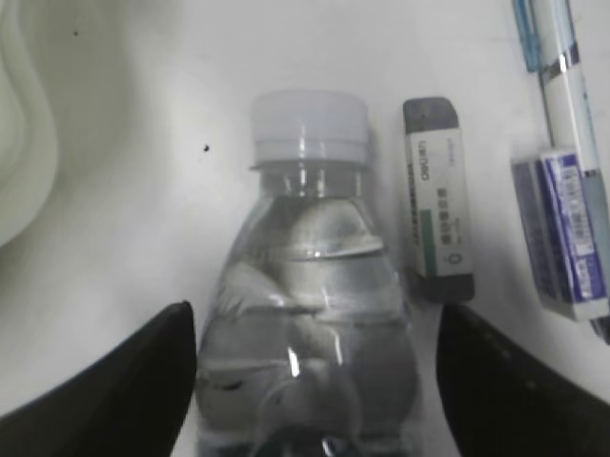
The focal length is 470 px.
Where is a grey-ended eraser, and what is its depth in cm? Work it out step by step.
Position in the image: (437, 213)
Endpoints: (407, 202), (467, 198)
Size in pixels = √((467 − 407)² + (202 − 198)²) = 60 px
Physical size ≈ 1.9 cm
Distance from the camera = focal length × physical size ÷ size in pixels = 470 × 1.9 ÷ 60 = 14.9 cm
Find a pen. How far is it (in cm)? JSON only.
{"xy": [559, 56], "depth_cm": 15.3}
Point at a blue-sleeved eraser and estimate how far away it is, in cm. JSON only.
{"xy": [562, 233], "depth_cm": 14.1}
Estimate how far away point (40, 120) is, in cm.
15.4
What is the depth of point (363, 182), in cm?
15.8
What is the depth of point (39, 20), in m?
0.154
